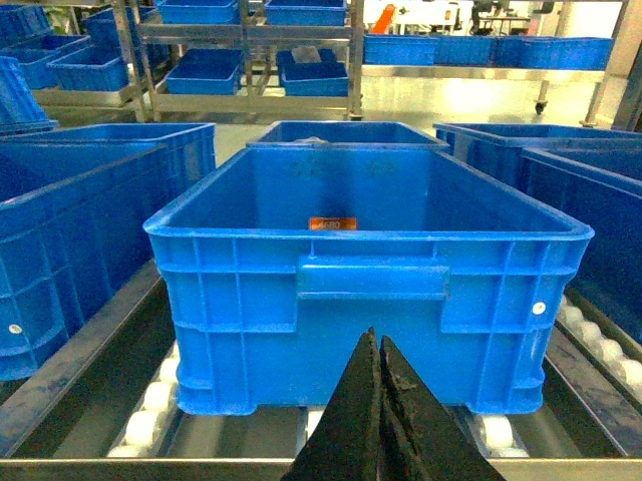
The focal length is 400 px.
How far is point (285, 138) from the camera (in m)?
1.052
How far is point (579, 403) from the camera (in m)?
0.333
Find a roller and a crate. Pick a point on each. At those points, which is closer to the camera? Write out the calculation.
Roller: at (496, 431), depth ≈ 32.5 cm
Crate: at (76, 202), depth ≈ 42.2 cm
Depths: 32.5 < 42.2
Answer: roller
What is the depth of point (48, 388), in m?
0.333
